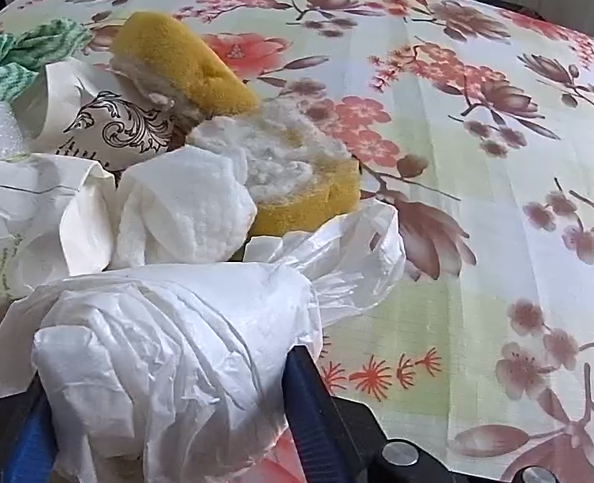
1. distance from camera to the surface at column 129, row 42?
~8 inches.
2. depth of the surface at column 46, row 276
~5 inches.
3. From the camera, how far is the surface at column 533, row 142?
~11 inches.
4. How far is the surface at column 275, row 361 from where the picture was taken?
~4 inches.
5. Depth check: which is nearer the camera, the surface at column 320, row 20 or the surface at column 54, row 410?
The surface at column 54, row 410.
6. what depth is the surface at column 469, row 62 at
~13 inches.
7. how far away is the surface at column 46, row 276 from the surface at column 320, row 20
~12 inches.
